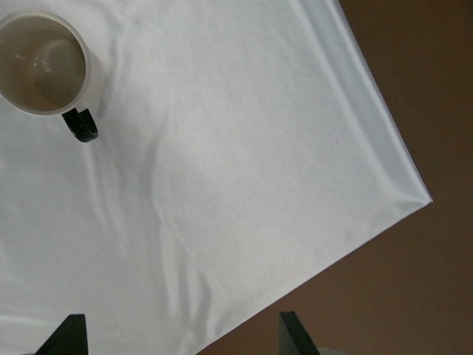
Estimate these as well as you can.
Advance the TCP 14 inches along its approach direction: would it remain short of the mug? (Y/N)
N

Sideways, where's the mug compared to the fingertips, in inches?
My estimate is 7.0 inches left.

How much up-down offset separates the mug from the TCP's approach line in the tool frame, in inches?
I'd say 7.5 inches up.

